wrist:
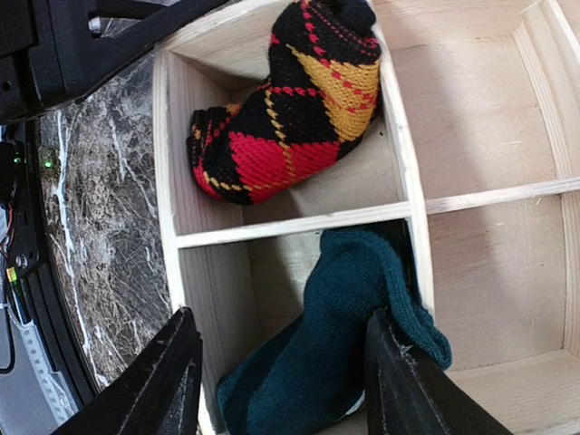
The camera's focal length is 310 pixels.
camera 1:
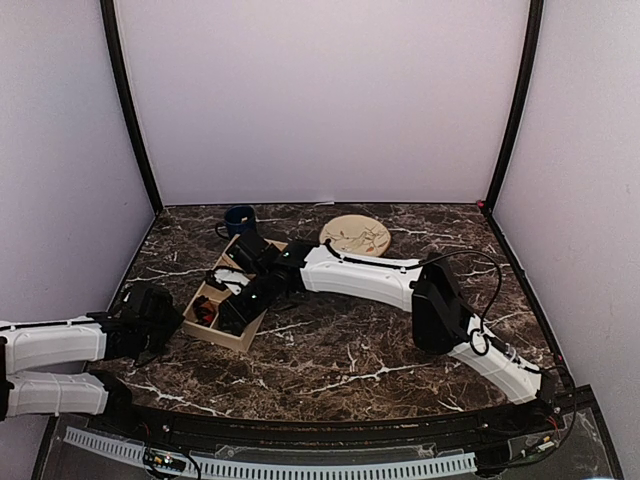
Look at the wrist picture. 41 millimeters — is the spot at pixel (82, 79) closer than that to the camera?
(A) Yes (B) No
B
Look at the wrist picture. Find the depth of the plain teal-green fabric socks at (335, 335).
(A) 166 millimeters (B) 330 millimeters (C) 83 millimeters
C
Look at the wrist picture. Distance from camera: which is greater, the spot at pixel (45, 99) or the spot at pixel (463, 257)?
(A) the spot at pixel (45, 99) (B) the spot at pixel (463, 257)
B
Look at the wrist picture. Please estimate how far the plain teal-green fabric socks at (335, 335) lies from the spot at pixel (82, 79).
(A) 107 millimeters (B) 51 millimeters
A
